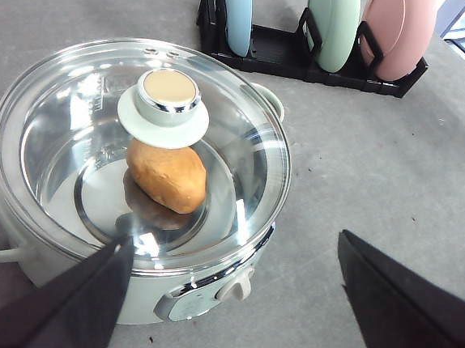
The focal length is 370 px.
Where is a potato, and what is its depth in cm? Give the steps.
Pixel: (170, 176)
Edges: (130, 172), (205, 183)
Span in the image = sqrt((205 - 130)**2 + (183 - 172)**2) = 76 px
True span ~ 7.4 cm
Distance from the camera = focal length * true span / span in the image = 370 * 7.4 / 76 = 36.0 cm
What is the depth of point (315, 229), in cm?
48.0
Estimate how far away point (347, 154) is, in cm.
58.7
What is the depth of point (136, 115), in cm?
27.7
